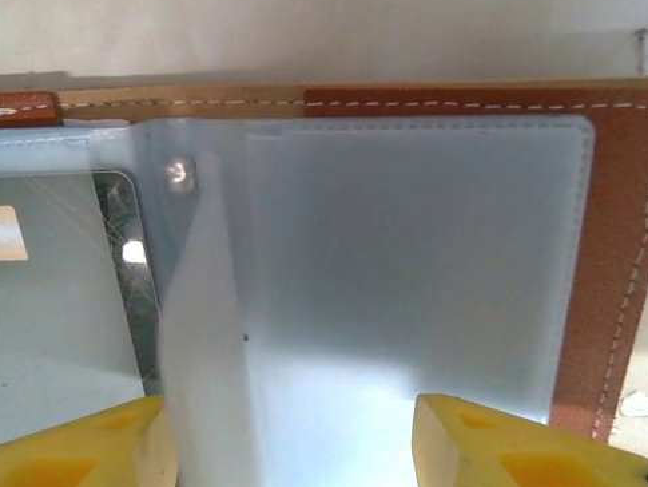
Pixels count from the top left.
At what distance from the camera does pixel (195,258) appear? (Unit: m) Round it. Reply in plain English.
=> The camera is separated from pixel (195,258) by 0.10 m.
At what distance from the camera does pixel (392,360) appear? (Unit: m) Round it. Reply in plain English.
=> The camera is separated from pixel (392,360) by 0.11 m.
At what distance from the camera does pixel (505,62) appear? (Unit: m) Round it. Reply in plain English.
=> The camera is separated from pixel (505,62) by 0.09 m.
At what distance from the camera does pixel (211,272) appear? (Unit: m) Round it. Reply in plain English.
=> The camera is separated from pixel (211,272) by 0.10 m.
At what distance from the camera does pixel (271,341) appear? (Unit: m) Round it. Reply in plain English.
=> The camera is separated from pixel (271,341) by 0.11 m.
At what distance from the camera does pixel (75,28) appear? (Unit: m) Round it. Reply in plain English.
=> The camera is separated from pixel (75,28) by 0.09 m.
